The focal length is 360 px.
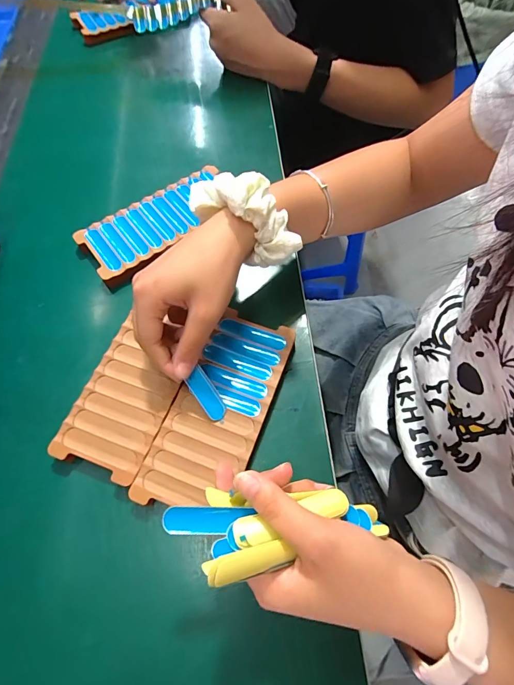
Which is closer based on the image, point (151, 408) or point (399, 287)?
point (151, 408)

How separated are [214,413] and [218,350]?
57 mm

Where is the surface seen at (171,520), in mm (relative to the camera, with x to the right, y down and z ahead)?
(-48, 100, 204)

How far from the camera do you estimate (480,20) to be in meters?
1.105

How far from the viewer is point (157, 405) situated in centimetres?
30.2

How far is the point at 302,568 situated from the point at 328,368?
343mm

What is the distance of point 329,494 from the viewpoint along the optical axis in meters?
0.223

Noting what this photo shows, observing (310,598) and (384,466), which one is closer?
(310,598)

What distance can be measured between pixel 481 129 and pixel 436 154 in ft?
0.190

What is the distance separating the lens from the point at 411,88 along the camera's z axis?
0.503 meters

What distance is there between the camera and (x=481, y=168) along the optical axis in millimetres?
312

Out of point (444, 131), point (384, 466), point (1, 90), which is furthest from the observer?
point (1, 90)

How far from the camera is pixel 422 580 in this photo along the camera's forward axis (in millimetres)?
198

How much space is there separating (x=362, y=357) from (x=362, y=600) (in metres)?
0.341

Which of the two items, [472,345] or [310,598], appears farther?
[472,345]

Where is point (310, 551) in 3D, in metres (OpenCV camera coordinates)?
(0.027, 0.106, 0.185)

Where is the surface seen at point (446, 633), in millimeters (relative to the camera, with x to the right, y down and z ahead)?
(96, 147, 184)

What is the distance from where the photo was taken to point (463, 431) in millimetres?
250

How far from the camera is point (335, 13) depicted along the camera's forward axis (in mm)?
489

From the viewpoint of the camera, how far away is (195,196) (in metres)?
0.293

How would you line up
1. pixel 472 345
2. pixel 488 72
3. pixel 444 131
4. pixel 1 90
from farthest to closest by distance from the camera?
pixel 1 90 → pixel 444 131 → pixel 488 72 → pixel 472 345

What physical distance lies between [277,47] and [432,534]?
23.16 inches

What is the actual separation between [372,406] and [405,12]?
0.507 meters
